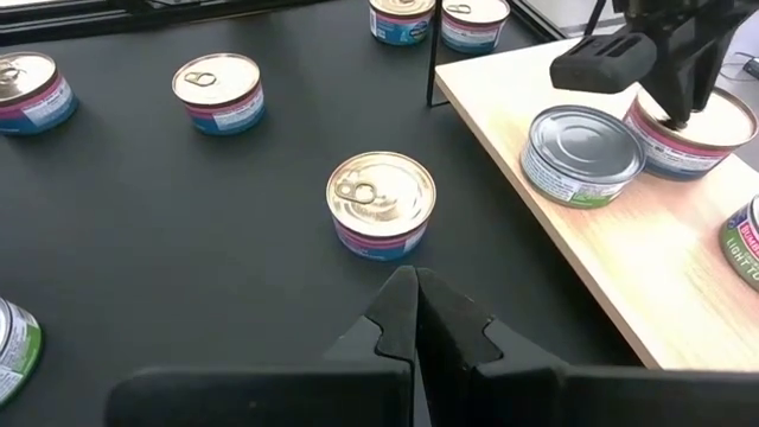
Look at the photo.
Operator: how wide would u say the pull-tab tin at column 382, row 203 is
I need it in cm. Reply in plain English.
Robot: Close to 8.4cm.
Operator: how wide would u say the green-labelled tin at column 584, row 154 is
I need it in cm. Reply in plain English.
Robot: Close to 8.6cm.
Operator: The pull-tab tin at column 382, row 203 to the green-labelled tin at column 584, row 154, how far in cm? Reply in plain English.
Robot: 15.6cm or so.
Operator: What's the distance from my viewpoint to the pull-tab tin at column 382, row 203 in cm? Reply in plain English.
Robot: The depth is 29.7cm.
Operator: Please tell me the depth of the green-labelled tin at column 584, row 154 as seen from the camera. I need it in cm. Reply in plain English.
Robot: 28.7cm or so.
